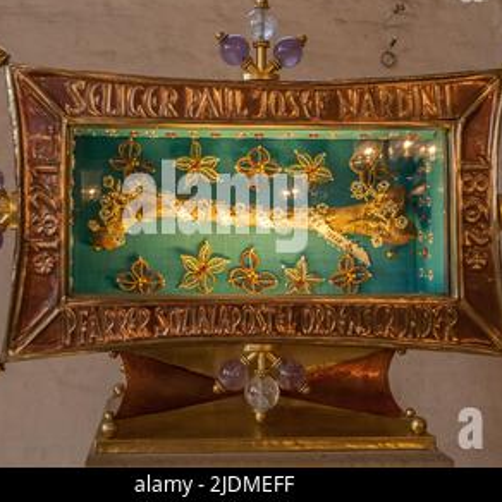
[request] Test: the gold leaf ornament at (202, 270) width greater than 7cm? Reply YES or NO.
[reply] NO
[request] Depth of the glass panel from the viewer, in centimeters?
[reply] It's 108.8cm away.
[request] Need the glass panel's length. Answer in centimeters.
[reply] That's around 40.0cm.
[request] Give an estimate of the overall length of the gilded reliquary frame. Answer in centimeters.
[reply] It's about 50.4cm long.
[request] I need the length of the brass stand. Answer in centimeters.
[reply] My estimate is 34.7cm.
